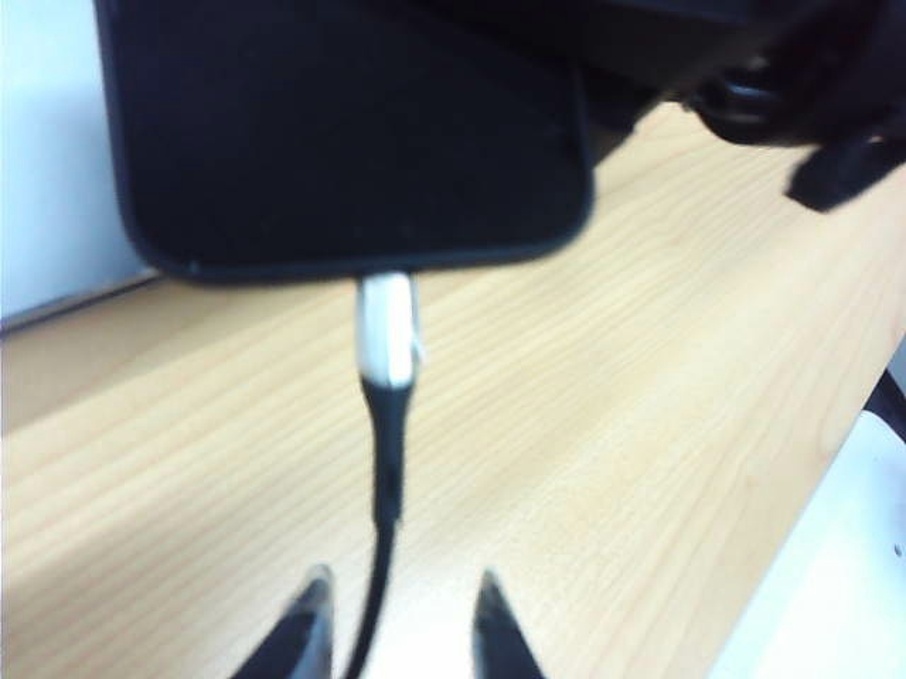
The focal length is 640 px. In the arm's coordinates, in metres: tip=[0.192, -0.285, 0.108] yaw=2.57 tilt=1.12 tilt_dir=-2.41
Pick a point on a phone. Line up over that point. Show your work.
Phone: at (347, 128)
Spot straight below the gripper: (261, 645)
Offset right in the image ≈ -0.023 m, after correcting for the viewing angle (in raw pixels, the point is right of the landing spot)
Offset up in the image ≈ 0.071 m
Image right, in the arm's axes = (cos(yaw), sin(yaw)) = (cos(2.57), sin(2.57)) = (-0.841, 0.541)
Image up, in the arm's axes = (-sin(yaw), cos(yaw)) = (-0.541, -0.841)
Move = offset right * image right + offset up * image up = -0.023 * (-0.841, 0.541) + 0.071 * (-0.541, -0.841) = (-0.019, -0.072) m
New position = tip + move = (0.192, -0.285) + (-0.019, -0.072) = (0.173, -0.357) m
Distance to move = sqrt((-0.019)^2 + (-0.072)^2) = 0.074 m
Already lined up (within 0.02 m)? 0.074 >= 0.02, so no
